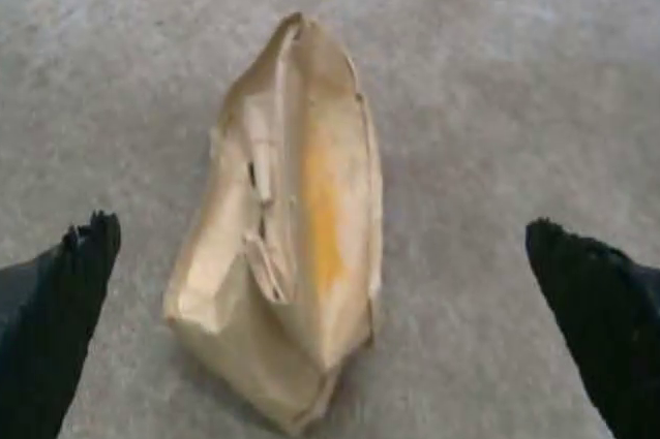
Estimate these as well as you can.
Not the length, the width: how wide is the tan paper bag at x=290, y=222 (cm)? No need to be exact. I'd put it at 10 centimeters.
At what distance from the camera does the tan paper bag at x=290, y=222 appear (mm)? About 230 millimeters from the camera.
